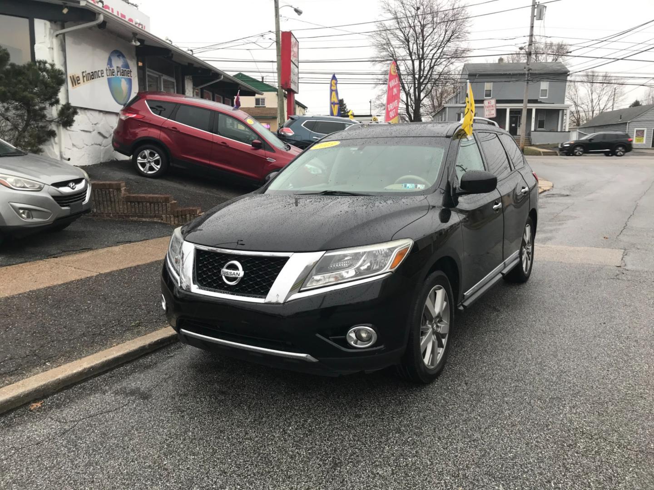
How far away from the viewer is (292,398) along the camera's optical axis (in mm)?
3230

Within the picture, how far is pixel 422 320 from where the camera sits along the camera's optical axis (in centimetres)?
319

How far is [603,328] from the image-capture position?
443 cm

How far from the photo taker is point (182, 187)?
1030 centimetres

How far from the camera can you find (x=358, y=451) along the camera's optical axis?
8.75 feet

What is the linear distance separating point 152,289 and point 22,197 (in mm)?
2148

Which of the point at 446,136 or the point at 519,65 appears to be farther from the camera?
the point at 519,65

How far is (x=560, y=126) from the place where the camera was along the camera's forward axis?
47281mm

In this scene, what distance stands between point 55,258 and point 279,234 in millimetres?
4562

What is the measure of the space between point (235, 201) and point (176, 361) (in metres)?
1.33

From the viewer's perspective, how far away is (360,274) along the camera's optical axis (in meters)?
2.80

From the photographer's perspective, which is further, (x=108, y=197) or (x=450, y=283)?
(x=108, y=197)

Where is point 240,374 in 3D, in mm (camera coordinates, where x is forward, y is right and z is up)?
(3553, -619, -936)

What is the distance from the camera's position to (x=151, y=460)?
259 centimetres

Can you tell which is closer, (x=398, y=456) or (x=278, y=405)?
(x=398, y=456)

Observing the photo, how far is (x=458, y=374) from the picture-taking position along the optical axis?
355 cm

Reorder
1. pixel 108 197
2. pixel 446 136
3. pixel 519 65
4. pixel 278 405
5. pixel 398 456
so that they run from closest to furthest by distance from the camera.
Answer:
1. pixel 398 456
2. pixel 278 405
3. pixel 446 136
4. pixel 108 197
5. pixel 519 65

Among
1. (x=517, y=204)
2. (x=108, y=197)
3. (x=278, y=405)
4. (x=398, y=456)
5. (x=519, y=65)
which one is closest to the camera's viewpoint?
(x=398, y=456)

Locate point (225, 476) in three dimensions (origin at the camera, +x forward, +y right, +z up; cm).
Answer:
(246, -51, -116)

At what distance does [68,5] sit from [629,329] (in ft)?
34.5

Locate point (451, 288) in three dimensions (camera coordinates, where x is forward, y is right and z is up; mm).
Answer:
(3576, 902, -317)

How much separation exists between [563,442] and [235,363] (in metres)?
2.25

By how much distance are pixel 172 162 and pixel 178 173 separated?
478 mm
